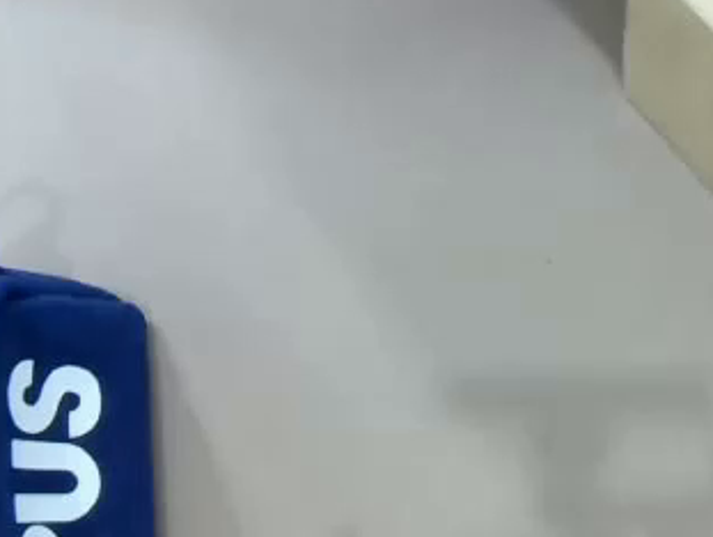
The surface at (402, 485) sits 25cm from the camera.
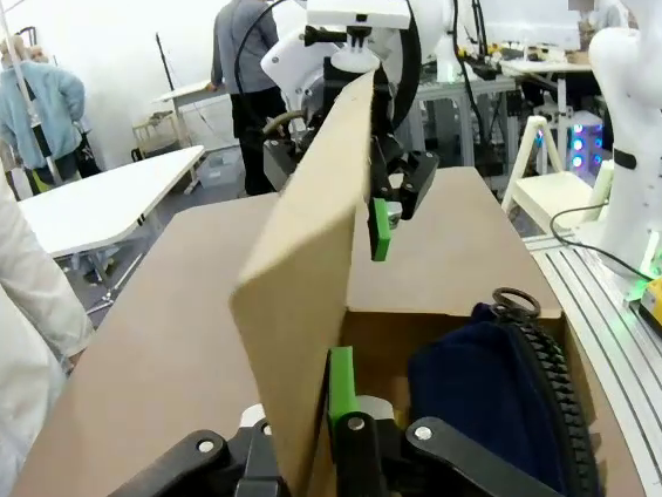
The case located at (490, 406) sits 24cm from the camera.
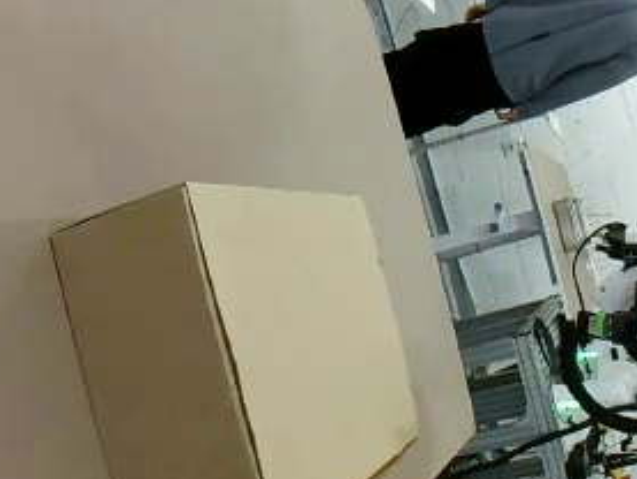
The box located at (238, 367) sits 40cm from the camera.
